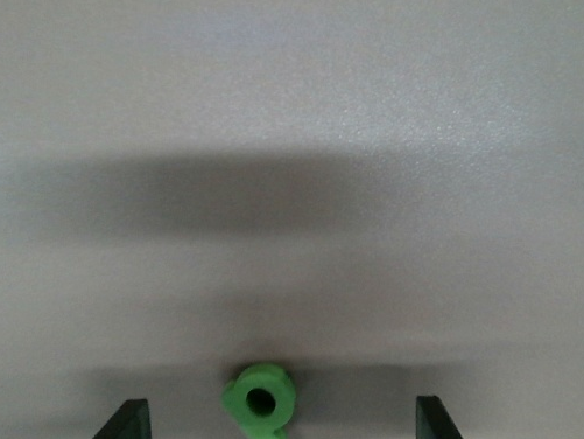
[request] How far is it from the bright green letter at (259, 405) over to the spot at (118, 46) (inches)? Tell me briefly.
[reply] Close to 5 inches.
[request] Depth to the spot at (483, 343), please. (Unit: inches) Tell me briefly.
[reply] It's roughly 6 inches from the lens.
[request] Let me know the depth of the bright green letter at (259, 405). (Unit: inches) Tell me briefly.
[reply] Estimated at 7 inches.
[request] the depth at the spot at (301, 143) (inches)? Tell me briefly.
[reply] Looks like 6 inches.
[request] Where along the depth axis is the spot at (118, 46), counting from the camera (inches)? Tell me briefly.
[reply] Looks like 6 inches.
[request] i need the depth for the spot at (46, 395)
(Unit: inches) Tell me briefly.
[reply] Roughly 7 inches from the viewpoint.
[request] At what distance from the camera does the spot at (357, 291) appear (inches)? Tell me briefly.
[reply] The camera is 6 inches from the spot at (357, 291).
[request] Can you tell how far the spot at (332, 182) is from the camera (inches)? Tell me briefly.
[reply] It's roughly 6 inches from the lens.
